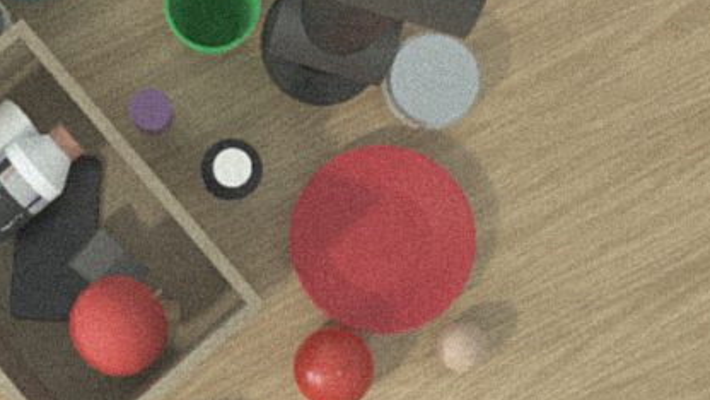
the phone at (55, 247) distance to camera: 1157 mm
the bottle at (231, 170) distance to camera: 1076 mm
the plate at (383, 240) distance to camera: 1196 mm
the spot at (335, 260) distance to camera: 1191 mm
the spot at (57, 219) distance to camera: 1157 mm
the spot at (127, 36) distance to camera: 1179 mm
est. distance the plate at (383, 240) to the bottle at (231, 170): 182 mm
